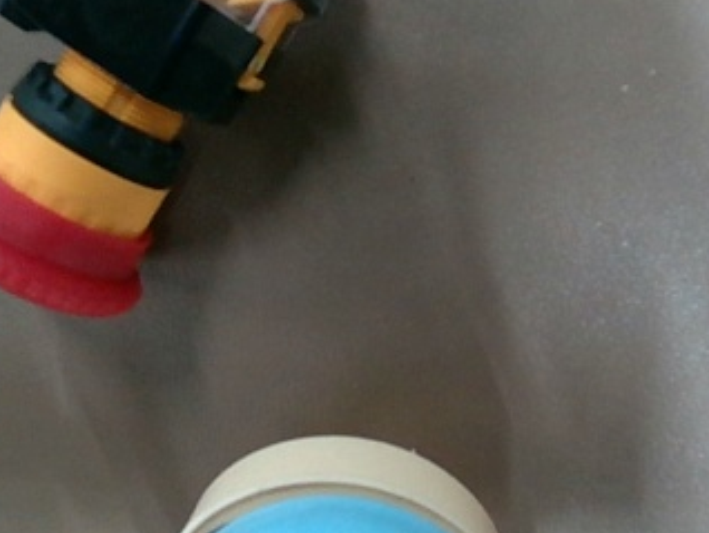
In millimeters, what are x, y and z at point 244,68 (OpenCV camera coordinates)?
(-17, -30, 132)

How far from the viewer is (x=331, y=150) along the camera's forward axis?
0.155 metres

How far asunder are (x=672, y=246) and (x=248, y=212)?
76 mm

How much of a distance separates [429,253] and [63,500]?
0.089 m

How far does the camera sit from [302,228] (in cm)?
15.8

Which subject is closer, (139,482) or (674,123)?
(674,123)

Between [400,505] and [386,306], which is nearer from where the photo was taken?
[400,505]

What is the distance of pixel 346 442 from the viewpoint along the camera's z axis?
0.144 m

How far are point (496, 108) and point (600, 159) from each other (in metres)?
0.020

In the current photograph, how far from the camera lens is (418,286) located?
15.7 centimetres

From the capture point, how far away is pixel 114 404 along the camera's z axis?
6.67 inches

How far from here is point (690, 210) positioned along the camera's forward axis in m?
0.148

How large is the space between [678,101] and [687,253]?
0.087 feet

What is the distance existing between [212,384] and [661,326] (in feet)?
0.275

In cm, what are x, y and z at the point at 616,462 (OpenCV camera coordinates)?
(4.9, 3.6, 15.8)

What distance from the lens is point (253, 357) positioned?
164 millimetres

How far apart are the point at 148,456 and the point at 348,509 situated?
5.7 centimetres

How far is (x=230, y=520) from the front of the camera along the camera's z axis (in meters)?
0.136

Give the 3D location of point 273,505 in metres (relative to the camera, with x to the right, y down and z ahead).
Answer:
(-0.012, 0.036, 0.133)

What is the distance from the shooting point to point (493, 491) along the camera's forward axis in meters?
0.162
